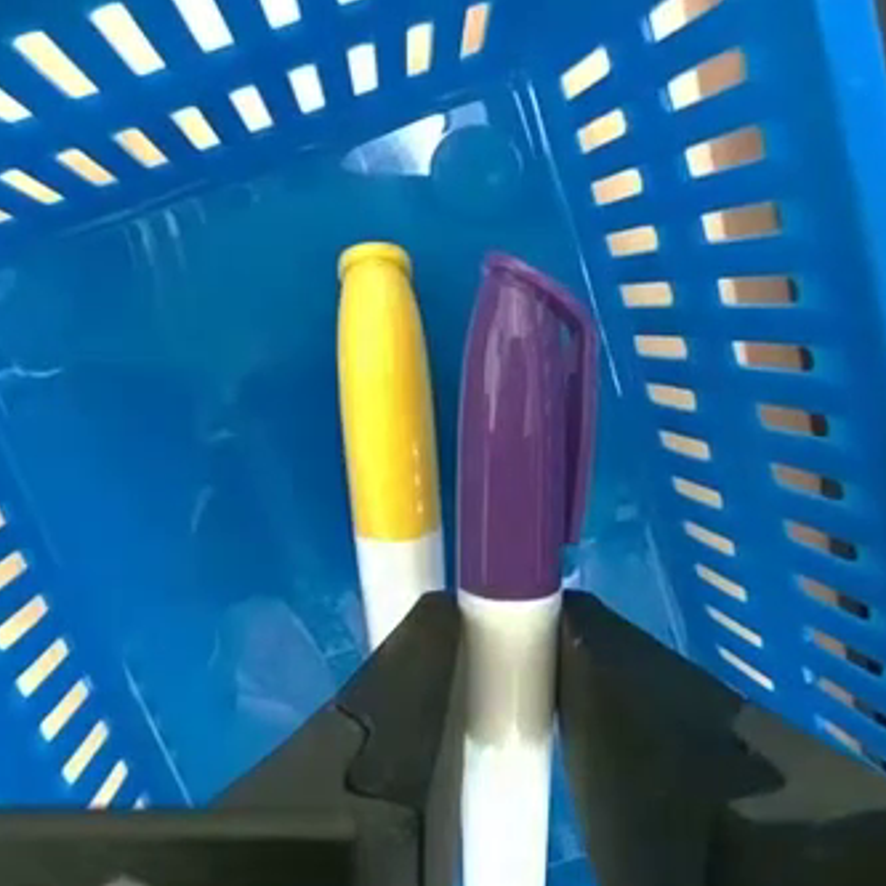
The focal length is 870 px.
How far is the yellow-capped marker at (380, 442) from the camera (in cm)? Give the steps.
True size ≈ 1.2 cm
Edges: (344, 445), (434, 439)
Apparent size = √((434 - 344)² + (445 - 439)²) = 90 px
Distance from the camera = focal length × true size / apparent size = 870 × 1.2 / 90 = 11.6 cm
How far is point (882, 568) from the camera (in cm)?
8.9
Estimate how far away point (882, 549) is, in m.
0.088
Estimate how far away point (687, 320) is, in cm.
10.6
